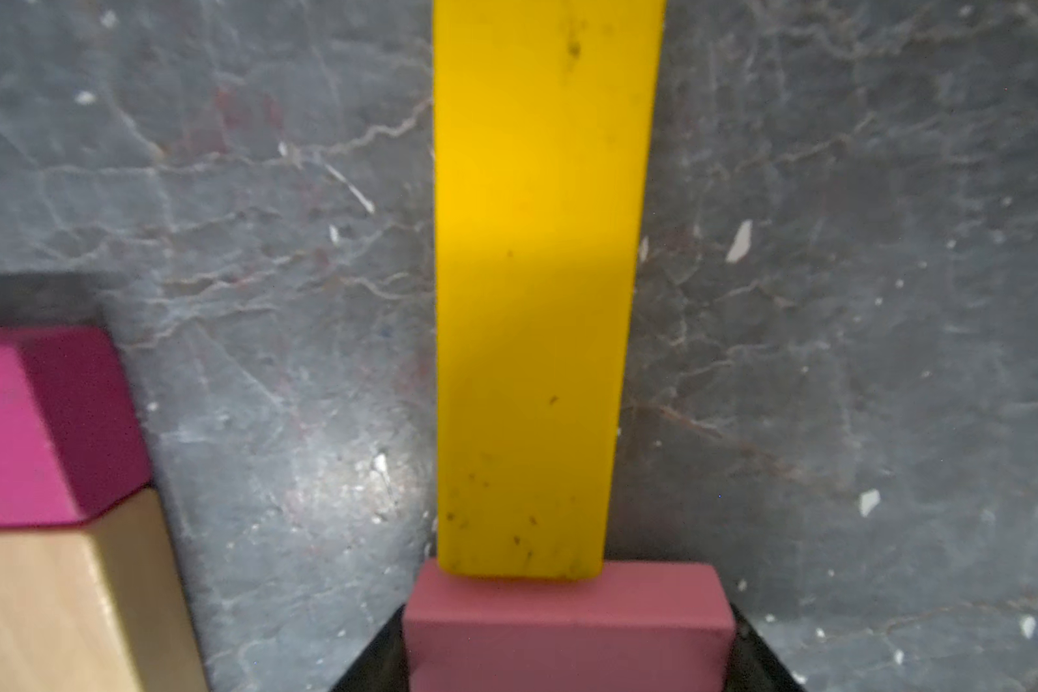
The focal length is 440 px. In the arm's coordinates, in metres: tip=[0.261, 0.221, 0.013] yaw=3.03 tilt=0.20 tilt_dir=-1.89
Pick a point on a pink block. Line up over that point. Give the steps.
Pink block: pixel (568, 659)
Where the gripper would land: (580, 623)
Error right in the image ≈ -0.003 m
Error up in the image ≈ 0.007 m (measured parallel to the ground, though from here the point appears below the landing spot)
Image right, in the arm's axes = (cos(yaw), sin(yaw)) = (cos(3.03), sin(3.03)) = (-0.994, 0.111)
Image up, in the arm's axes = (-sin(yaw), cos(yaw)) = (-0.111, -0.994)
Move = error right · image right + error up · image up = -0.003 · (-0.994, 0.111) + 0.007 · (-0.111, -0.994) = (0.002, -0.007) m
Target = tip + move = (0.261, 0.221) + (0.002, -0.007) = (0.263, 0.214) m
Distance to move = √(0.002² + (-0.007)²) = 0.007 m
Lined up to begin with (within 0.02 m)? 0.007 < 0.02, so yes
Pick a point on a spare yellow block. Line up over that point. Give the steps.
Spare yellow block: pixel (533, 285)
Where the gripper would land: (580, 623)
Error right in the image ≈ -0.009 m
Error up in the image ≈ 0.068 m
Image right, in the arm's axes = (cos(yaw), sin(yaw)) = (cos(3.03), sin(3.03)) = (-0.994, 0.111)
Image up, in the arm's axes = (-sin(yaw), cos(yaw)) = (-0.111, -0.994)
Move = error right · image right + error up · image up = -0.009 · (-0.994, 0.111) + 0.068 · (-0.111, -0.994) = (0.001, -0.069) m
Target = tip + move = (0.261, 0.221) + (0.001, -0.069) = (0.262, 0.152) m
Distance to move = √(0.001² + (-0.069)²) = 0.069 m
Lined up to begin with (within 0.02 m)? 0.069 ≥ 0.02, so no
